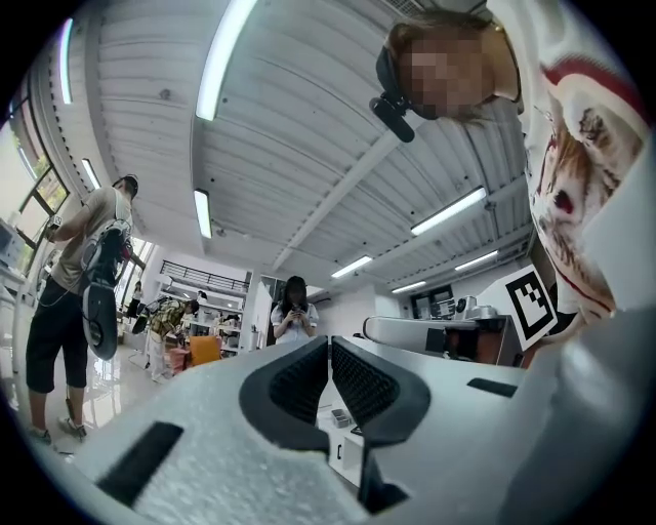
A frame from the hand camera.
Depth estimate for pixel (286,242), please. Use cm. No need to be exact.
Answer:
about 338 cm
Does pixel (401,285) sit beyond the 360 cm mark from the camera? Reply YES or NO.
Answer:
YES
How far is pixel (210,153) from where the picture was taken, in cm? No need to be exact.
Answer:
about 148 cm
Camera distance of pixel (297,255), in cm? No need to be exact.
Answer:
about 388 cm
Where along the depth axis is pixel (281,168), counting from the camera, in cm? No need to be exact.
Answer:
about 182 cm
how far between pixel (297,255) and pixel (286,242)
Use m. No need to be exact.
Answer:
about 0.60 m
